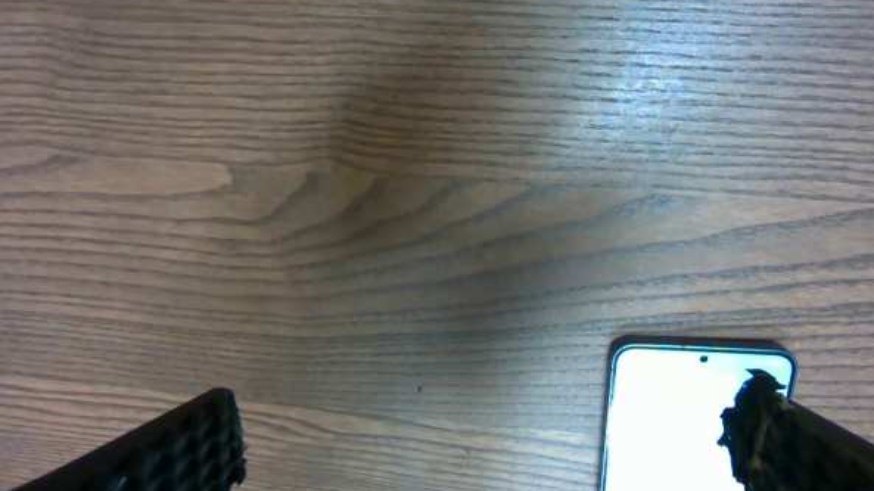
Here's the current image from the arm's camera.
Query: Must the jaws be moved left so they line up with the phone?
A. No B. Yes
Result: A
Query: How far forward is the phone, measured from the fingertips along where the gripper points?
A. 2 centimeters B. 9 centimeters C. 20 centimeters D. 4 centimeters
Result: B
